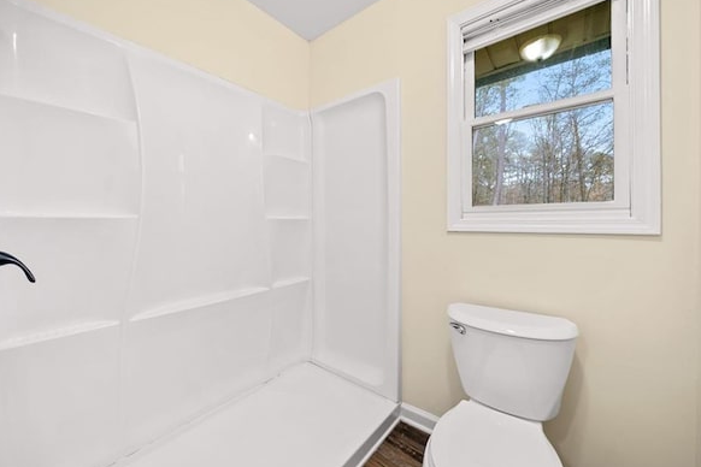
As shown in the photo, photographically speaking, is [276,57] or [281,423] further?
[276,57]

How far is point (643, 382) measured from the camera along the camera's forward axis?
3.38 ft

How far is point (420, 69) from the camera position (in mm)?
1529

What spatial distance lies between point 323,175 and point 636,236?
5.20 feet

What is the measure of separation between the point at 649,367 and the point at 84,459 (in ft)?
6.89

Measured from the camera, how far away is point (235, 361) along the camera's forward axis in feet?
5.18

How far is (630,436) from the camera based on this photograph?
3.46ft

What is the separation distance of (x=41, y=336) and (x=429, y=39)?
2.07 metres

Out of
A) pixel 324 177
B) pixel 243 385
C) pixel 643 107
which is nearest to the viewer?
pixel 643 107

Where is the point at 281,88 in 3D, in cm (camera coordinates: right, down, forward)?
(-45, -93, 187)

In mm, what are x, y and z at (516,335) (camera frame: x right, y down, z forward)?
(596, 368, 1059)

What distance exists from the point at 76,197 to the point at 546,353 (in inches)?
71.3

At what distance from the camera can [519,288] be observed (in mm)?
1254

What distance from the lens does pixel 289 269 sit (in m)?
1.90

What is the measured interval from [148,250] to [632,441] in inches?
79.1

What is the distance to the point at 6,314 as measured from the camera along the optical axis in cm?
93

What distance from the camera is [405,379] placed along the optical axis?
160 cm

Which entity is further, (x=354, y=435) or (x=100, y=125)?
(x=354, y=435)

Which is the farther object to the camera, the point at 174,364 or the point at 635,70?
the point at 174,364

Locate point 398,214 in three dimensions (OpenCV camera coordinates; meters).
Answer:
(0.26, -0.10, 1.60)

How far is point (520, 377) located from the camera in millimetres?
1058

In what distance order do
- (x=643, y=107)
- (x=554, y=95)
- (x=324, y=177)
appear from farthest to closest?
(x=324, y=177), (x=554, y=95), (x=643, y=107)

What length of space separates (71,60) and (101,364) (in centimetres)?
116
